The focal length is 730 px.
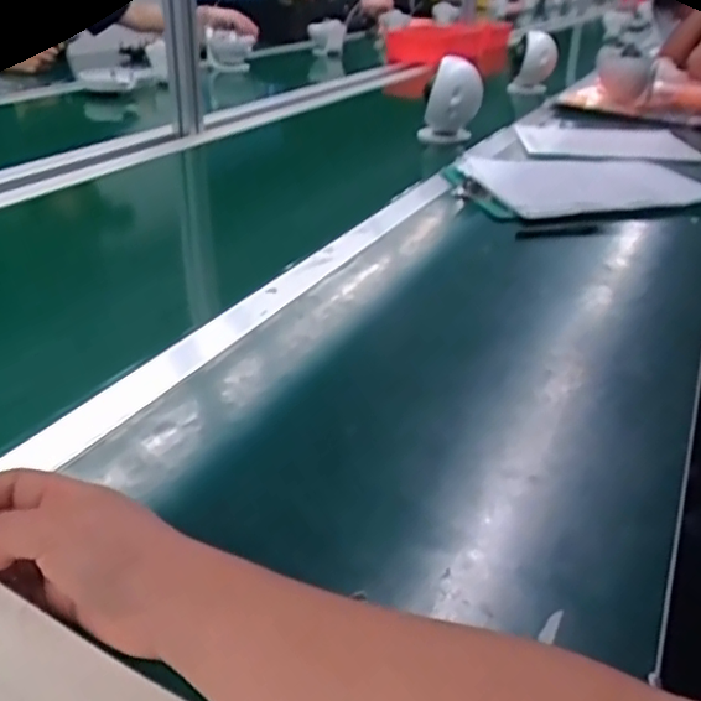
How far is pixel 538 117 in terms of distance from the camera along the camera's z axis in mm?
1381

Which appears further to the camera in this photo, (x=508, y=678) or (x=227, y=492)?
(x=227, y=492)

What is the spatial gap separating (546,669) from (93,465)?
306 mm

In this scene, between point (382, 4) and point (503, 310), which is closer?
point (503, 310)

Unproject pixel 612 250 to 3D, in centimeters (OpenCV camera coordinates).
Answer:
(28.9, -11.0, 80.2)

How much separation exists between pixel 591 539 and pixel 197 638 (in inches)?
8.97

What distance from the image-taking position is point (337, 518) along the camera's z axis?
0.420 metres

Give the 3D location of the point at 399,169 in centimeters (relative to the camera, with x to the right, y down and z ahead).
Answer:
(8.4, -31.1, 124.4)

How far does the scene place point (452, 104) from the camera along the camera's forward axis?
1.170 metres

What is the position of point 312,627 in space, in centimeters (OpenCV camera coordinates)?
(-1.5, 11.1, 29.0)

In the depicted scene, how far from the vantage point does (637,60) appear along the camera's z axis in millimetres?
1379

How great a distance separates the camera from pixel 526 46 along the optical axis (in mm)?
1603

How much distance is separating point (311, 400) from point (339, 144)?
0.960 m

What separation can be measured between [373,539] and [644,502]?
0.165 metres

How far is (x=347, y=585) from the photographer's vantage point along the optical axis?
0.376 metres

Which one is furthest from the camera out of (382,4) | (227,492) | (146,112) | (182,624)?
(382,4)

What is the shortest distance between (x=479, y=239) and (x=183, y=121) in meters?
0.600

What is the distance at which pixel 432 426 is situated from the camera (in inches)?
19.40

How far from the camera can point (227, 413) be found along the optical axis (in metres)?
0.508

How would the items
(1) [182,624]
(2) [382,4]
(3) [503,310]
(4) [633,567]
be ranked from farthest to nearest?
1. (2) [382,4]
2. (3) [503,310]
3. (4) [633,567]
4. (1) [182,624]

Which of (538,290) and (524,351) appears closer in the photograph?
(524,351)

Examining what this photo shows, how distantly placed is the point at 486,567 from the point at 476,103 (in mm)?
966

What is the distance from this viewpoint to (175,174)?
4.060 ft
